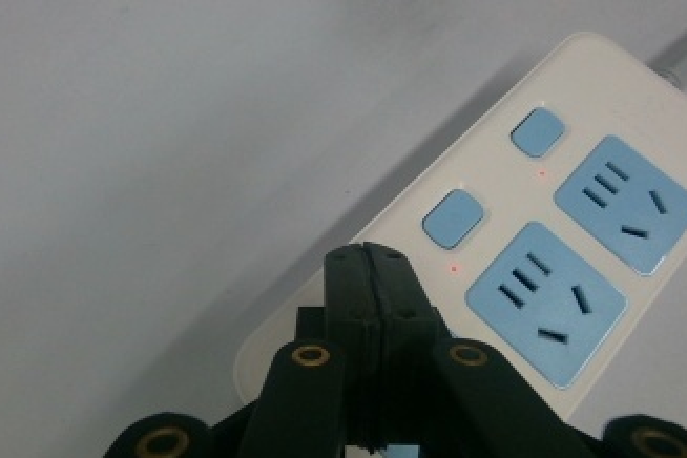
* **the blue switch at (454,219) measured width:** 0.5 inches.
* **the blue switch at (454,219) z-depth:** 5.0 inches.
* **distance from camera to the strip at (608,211):** 5.2 inches.
